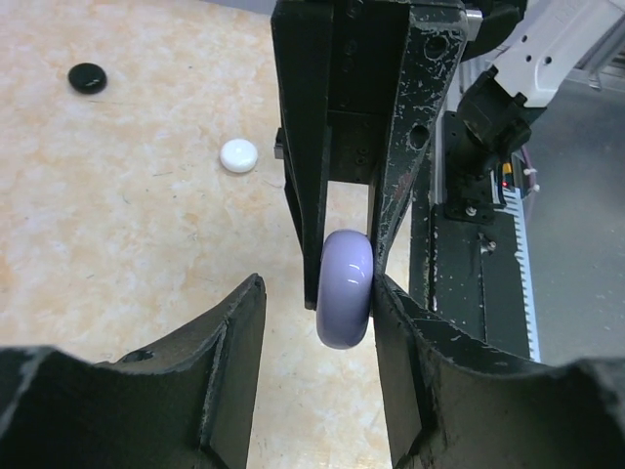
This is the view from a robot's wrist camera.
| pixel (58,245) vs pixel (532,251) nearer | pixel (58,245) |
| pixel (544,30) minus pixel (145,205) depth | -8.8 cm |
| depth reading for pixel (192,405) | 6.5 cm |
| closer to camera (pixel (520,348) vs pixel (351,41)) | pixel (351,41) |
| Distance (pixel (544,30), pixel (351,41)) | 34.1 cm |
